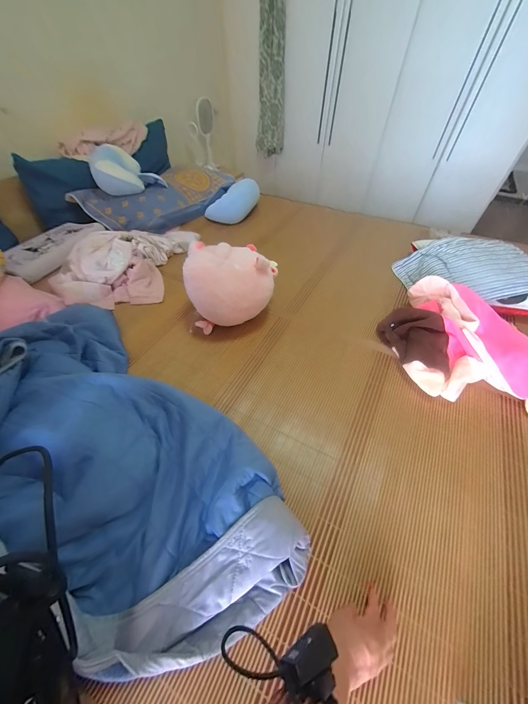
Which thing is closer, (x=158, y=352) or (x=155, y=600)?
(x=155, y=600)

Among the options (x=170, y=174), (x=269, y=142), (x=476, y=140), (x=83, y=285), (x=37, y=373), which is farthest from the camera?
(x=269, y=142)

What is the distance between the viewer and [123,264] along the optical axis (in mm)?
912

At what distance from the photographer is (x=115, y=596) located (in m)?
0.424

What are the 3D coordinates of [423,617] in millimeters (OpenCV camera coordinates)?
(259, 430, 413)

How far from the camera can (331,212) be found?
118.8cm

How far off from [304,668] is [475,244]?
3.808ft

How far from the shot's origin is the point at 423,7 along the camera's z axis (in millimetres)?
1494

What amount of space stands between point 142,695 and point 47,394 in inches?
22.19

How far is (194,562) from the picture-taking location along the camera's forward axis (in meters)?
0.434

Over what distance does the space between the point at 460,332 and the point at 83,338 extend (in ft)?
3.431

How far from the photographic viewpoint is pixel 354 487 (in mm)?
531

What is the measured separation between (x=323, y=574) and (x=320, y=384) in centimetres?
39.6

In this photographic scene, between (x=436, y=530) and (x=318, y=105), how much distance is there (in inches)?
98.51

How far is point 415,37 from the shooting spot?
5.235ft

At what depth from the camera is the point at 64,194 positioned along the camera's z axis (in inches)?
45.46

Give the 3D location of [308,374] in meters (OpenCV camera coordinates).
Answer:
(0.125, 0.063, 0.714)

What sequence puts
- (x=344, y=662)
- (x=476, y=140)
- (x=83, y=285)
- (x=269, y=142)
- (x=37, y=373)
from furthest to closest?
1. (x=269, y=142)
2. (x=476, y=140)
3. (x=83, y=285)
4. (x=37, y=373)
5. (x=344, y=662)

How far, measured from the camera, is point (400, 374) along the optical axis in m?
0.690

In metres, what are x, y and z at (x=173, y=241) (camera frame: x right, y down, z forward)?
(-0.376, -0.460, 1.058)

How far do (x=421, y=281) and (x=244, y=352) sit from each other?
0.602 metres

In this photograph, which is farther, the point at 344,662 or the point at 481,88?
the point at 481,88

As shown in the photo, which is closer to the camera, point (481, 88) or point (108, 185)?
point (108, 185)
